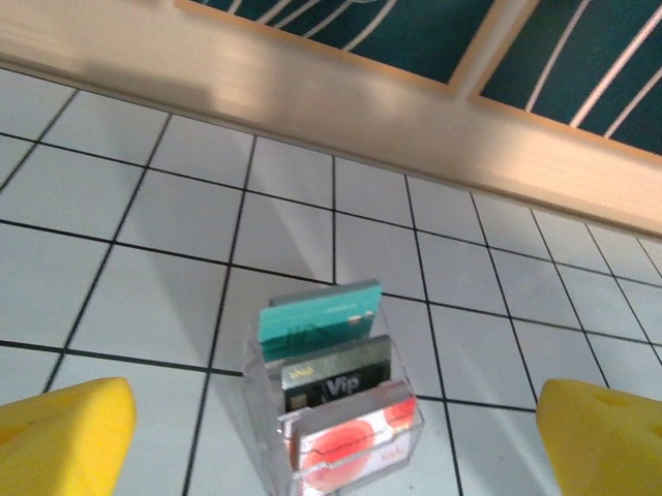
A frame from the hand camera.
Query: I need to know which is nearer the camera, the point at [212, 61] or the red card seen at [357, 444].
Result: the red card seen at [357, 444]
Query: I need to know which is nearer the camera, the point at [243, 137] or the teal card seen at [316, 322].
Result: the teal card seen at [316, 322]
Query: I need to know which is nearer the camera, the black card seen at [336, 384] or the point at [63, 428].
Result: the point at [63, 428]
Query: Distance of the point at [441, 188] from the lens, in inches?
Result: ~21.6in
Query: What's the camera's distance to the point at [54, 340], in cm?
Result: ~28.4cm
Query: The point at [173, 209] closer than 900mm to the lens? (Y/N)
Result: Y
